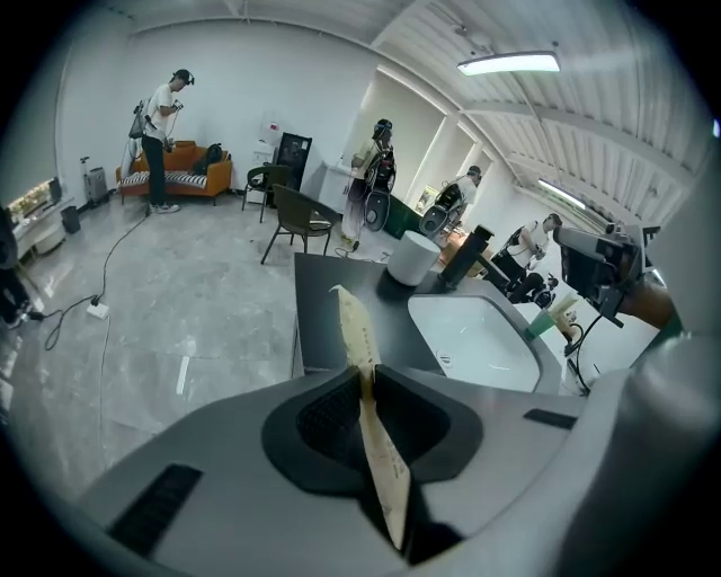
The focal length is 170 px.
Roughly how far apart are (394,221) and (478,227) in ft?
8.943

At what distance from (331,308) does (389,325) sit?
0.089 metres

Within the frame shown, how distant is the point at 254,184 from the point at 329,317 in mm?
2172

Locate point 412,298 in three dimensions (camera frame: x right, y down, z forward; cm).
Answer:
(9.8, 2.8, 32.7)

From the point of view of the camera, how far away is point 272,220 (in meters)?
1.870

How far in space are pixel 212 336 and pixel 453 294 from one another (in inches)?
45.14

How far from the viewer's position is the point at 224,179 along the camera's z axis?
5.675 feet

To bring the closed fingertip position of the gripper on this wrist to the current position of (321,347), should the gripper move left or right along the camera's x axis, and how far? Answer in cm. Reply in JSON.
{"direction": "left", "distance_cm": 5.4}

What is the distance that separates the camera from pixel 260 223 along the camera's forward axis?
173.2 cm

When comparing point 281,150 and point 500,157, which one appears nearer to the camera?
point 281,150

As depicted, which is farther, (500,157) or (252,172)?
(500,157)

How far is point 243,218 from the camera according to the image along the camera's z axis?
1.685 meters

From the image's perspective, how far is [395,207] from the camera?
271.6cm

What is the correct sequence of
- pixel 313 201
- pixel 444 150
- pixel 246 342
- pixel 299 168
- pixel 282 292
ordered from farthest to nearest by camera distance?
pixel 444 150, pixel 299 168, pixel 282 292, pixel 313 201, pixel 246 342

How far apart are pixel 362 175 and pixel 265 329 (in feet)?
5.817

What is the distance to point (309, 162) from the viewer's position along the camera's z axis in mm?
2210

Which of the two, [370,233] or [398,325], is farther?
[370,233]

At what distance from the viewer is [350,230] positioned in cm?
204.1

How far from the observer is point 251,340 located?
0.829m

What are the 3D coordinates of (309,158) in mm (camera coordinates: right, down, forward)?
(-809, -1892, 2161)

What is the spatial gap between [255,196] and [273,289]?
1.755 meters

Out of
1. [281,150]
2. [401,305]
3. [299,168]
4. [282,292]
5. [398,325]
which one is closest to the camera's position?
[398,325]

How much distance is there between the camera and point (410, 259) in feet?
1.008

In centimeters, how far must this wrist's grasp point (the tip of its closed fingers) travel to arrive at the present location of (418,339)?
15.9

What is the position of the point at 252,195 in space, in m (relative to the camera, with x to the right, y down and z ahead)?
(-1.540, -1.237, 1.984)

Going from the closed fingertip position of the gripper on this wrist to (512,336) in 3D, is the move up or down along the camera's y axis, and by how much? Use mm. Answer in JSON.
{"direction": "down", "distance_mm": 104}

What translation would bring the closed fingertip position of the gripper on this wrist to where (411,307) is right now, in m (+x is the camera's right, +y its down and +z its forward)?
(0.082, -0.010, 0.197)
